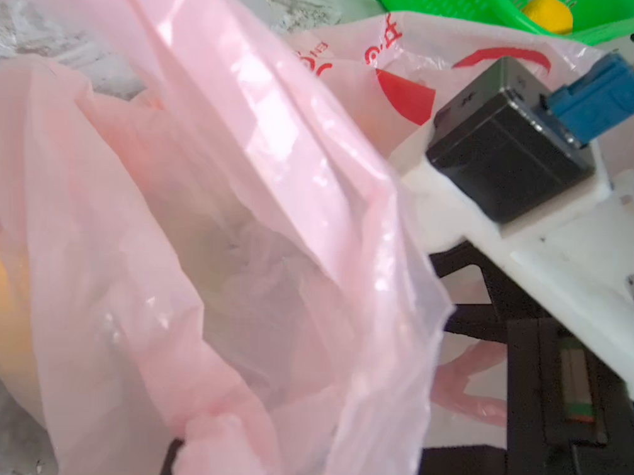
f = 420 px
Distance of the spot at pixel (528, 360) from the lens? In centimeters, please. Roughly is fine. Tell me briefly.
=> The spot at pixel (528, 360) is at a depth of 16 cm.
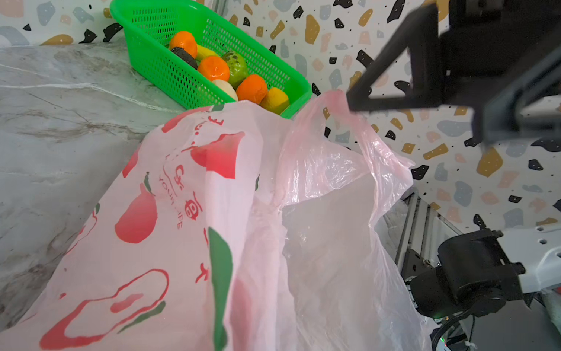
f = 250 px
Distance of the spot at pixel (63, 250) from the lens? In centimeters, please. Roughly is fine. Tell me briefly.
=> The spot at pixel (63, 250) is at a depth of 24 cm.
